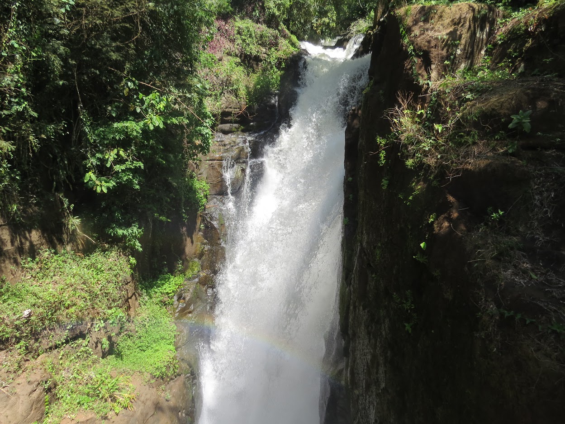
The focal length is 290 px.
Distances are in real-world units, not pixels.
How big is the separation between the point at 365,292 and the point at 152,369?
5287 mm

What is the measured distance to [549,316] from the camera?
2480mm

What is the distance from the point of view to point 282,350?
8797 mm

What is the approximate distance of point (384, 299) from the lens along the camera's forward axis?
16.1 ft

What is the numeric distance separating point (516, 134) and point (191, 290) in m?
8.75

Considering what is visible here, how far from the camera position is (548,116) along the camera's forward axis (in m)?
3.29

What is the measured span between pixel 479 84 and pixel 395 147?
4.81 feet

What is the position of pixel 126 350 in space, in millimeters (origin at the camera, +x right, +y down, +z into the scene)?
(-3636, 3234, 6836)

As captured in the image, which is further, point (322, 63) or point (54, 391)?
point (322, 63)

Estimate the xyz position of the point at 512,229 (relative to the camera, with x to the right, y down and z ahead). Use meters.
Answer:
(2.45, 0.19, 3.12)

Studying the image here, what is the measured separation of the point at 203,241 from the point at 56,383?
550 cm

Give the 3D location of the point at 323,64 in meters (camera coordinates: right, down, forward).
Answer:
(1.77, -6.40, 12.70)

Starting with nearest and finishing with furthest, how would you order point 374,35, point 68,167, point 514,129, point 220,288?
point 514,129, point 68,167, point 374,35, point 220,288

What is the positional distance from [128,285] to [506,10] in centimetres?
959

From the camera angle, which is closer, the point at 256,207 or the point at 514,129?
the point at 514,129

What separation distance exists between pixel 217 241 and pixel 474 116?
27.4 ft

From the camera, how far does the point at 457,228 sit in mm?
3492

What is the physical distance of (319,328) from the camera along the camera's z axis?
839cm

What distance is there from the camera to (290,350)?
8711 millimetres

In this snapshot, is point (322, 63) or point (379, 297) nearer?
point (379, 297)

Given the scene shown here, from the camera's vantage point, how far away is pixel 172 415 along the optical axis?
6848mm

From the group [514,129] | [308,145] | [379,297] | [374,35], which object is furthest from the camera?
[308,145]

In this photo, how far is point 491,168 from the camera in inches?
133
